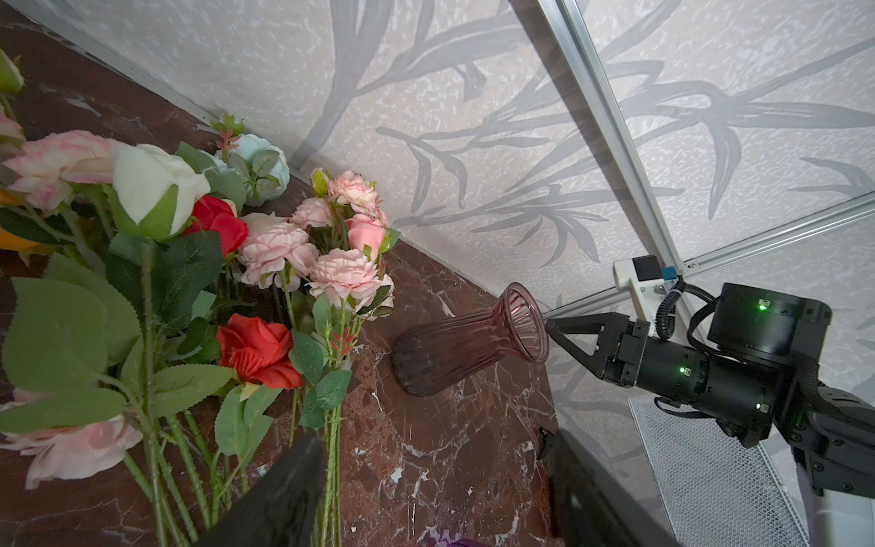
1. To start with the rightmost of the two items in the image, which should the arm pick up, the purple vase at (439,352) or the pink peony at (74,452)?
The purple vase
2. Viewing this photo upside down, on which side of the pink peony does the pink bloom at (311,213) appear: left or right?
Left
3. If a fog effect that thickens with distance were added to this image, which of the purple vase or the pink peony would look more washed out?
The purple vase
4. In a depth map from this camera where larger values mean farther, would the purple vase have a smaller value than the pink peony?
No
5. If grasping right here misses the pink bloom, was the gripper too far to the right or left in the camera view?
Right
